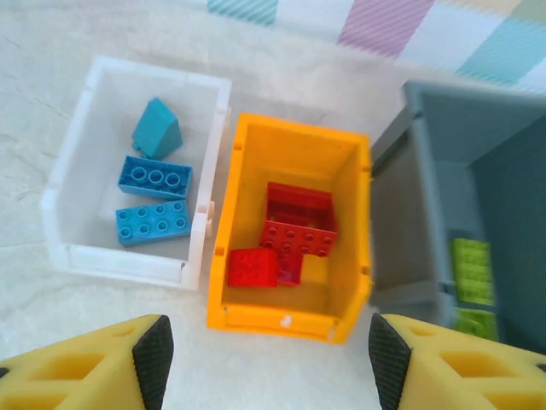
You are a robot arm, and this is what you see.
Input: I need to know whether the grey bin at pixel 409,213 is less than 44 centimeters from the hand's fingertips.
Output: yes
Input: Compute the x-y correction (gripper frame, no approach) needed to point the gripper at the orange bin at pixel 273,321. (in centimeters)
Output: right: 0.4 centimeters, then down: 13.2 centimeters
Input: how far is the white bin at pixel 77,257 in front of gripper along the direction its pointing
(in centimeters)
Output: 15.2 centimeters
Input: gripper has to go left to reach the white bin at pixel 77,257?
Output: yes
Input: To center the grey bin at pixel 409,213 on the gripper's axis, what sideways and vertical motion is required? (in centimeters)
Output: right: 11.3 centimeters, then down: 5.0 centimeters
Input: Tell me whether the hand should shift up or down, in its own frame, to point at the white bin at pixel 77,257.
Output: down
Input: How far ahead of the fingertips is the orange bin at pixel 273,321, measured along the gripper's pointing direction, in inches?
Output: 5.4 inches
